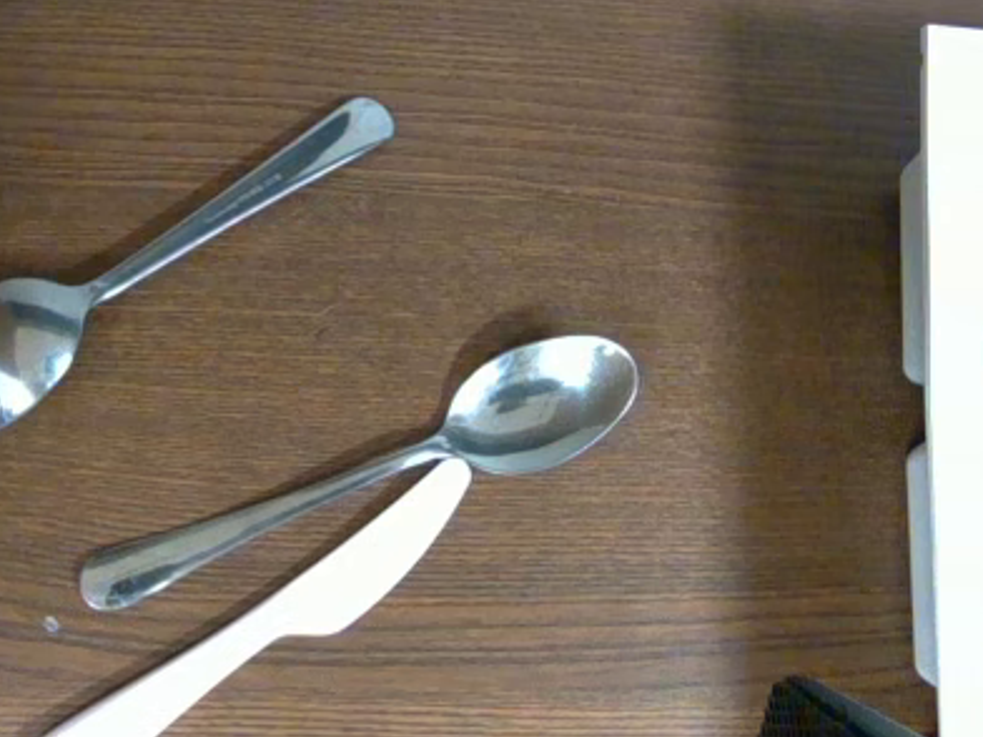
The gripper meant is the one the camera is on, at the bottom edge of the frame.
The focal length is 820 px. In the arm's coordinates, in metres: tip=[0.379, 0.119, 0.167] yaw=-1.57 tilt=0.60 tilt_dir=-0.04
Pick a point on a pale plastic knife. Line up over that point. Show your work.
Pale plastic knife: at (319, 602)
Spot straight below the gripper: (362, 614)
Error right in the picture: about -0.014 m
Error up in the picture: about 0.004 m
Picture right, in the arm's axes = (cos(yaw), sin(yaw)) = (cos(-1.57), sin(-1.57)) = (0.001, -1.000)
Picture up, in the arm's axes = (-sin(yaw), cos(yaw)) = (1.000, 0.001)
Move = error right * picture right + error up * picture up = -0.014 * (0.001, -1.000) + 0.004 * (1.000, 0.001) = (0.004, 0.014) m
Goal = tip + move = (0.379, 0.119) + (0.004, 0.014) = (0.383, 0.133) m
Distance to move = sqrt(0.004^2 + 0.014^2) = 0.015 m
Already lined up (within 0.02 m)? 0.015 < 0.02, so yes
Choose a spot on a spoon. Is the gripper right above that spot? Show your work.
Spoon: at (547, 397)
Spot straight below the gripper: (362, 614)
Error right in the picture: about 0.063 m
Error up in the picture: about 0.073 m
Picture right, in the arm's axes = (cos(yaw), sin(yaw)) = (cos(-1.57), sin(-1.57)) = (0.001, -1.000)
Picture up, in the arm's axes = (-sin(yaw), cos(yaw)) = (1.000, 0.001)
Move = error right * picture right + error up * picture up = 0.063 * (0.001, -1.000) + 0.073 * (1.000, 0.001) = (0.073, -0.063) m
Goal = tip + move = (0.379, 0.119) + (0.073, -0.063) = (0.452, 0.056) m
Distance to move = sqrt(0.073^2 + (-0.063)^2) = 0.096 m
Lined up (within 0.02 m)? 0.096 >= 0.02, so no
